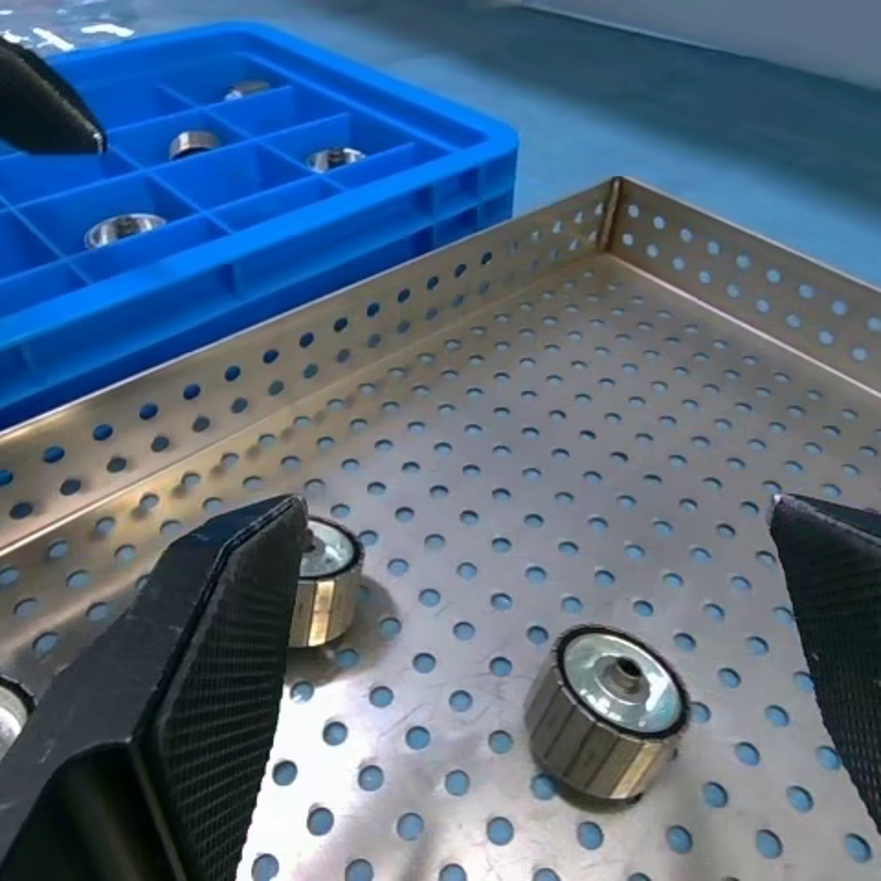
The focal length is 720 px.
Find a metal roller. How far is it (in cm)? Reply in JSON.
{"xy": [606, 705], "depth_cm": 16.0}
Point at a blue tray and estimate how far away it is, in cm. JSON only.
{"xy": [4, 320], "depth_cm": 20.8}
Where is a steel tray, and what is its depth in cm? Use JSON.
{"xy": [555, 413], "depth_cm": 26.7}
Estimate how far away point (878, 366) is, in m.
0.279
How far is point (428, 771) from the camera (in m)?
0.173
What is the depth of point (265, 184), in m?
0.341
